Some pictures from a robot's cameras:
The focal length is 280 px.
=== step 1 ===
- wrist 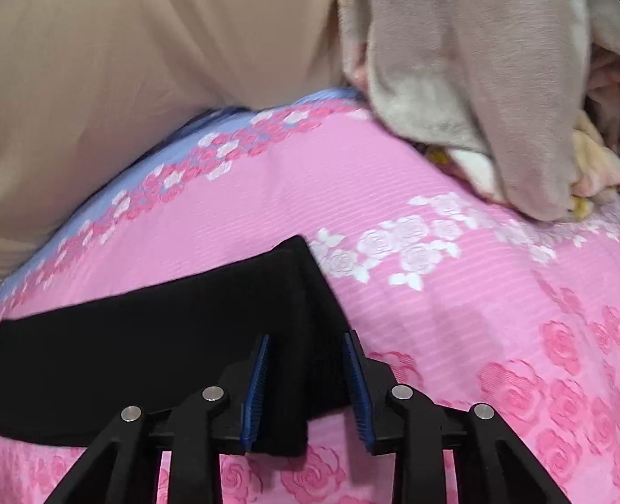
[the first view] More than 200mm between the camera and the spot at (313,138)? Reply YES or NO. YES
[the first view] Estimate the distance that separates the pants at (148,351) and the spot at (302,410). about 113mm
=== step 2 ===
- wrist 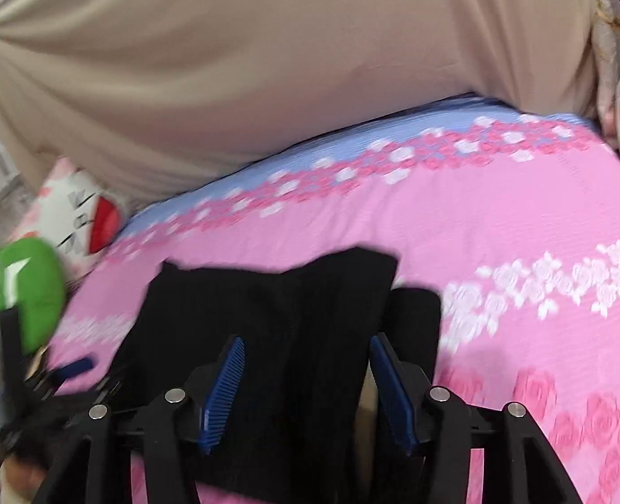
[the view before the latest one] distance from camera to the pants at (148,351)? about 157mm
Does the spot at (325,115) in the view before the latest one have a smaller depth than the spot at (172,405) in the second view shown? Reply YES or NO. NO
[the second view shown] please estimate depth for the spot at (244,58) about 349mm
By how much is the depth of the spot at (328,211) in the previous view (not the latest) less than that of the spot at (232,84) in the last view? 164mm
